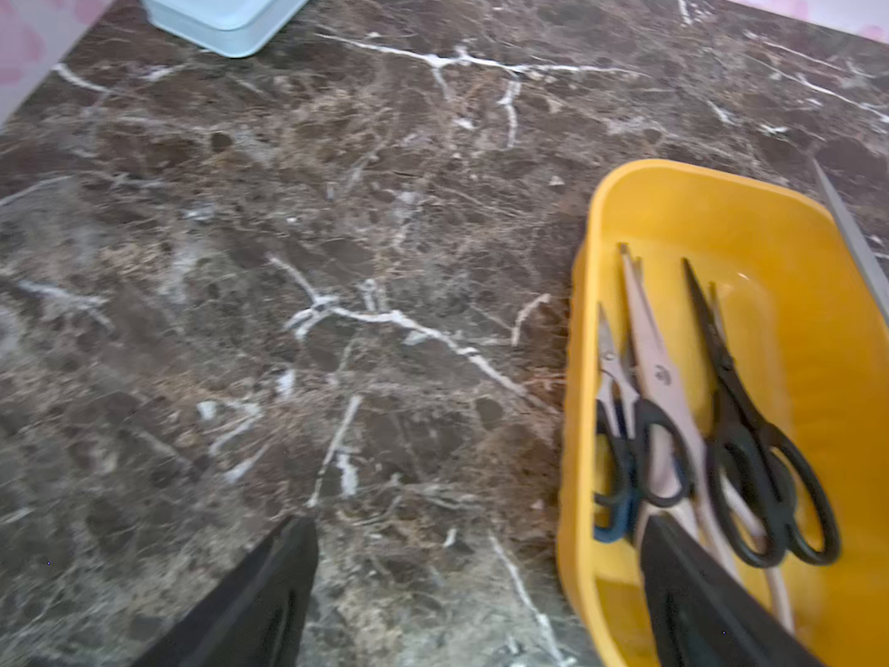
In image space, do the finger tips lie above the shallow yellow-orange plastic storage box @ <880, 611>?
Yes.
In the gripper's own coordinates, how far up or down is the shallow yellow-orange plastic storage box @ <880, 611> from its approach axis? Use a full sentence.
Viewed through the wrist-mounted camera, the shallow yellow-orange plastic storage box @ <880, 611> is displaced vertically from the gripper's boresight by 0.114 m down.
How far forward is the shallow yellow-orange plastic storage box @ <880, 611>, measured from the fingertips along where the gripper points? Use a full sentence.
The shallow yellow-orange plastic storage box @ <880, 611> lies ahead of the gripper tips, along the gripper axis, by 0.046 m.
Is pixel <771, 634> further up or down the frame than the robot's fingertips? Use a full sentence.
Pixel <771, 634> is further down in the frame.
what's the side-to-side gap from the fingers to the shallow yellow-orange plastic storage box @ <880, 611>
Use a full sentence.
To line the gripper up with the shallow yellow-orange plastic storage box @ <880, 611>, it needs to move 0.182 m to the right.
